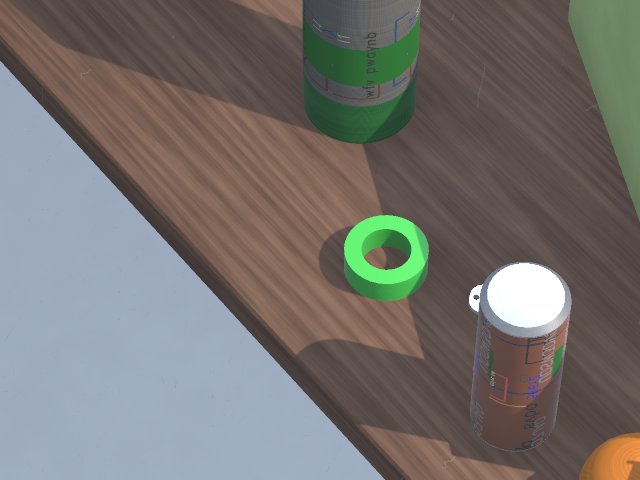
Input: Can you tell me whether the can located at (519, 355) or the point at (210, 121) is closer to the camera? Reply in plain English.
Output: The can located at (519, 355) sits closer.
Input: Is the distance from the camera to the point at (389, 245) greater than the distance to the point at (53, 195)?
Output: No.
Input: Estimate the distance from the camera to the point at (599, 84). Reply in plain English.
Output: Approximately 1.79 metres.
